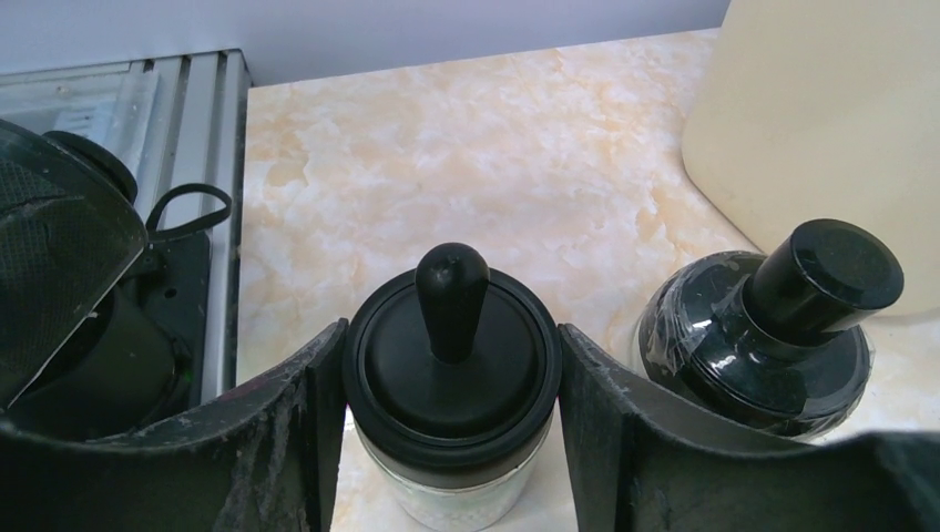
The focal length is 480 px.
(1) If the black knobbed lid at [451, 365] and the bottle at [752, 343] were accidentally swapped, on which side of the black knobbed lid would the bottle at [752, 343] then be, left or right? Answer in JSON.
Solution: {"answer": "left"}
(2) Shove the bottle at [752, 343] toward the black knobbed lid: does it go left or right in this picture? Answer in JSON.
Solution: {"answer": "left"}
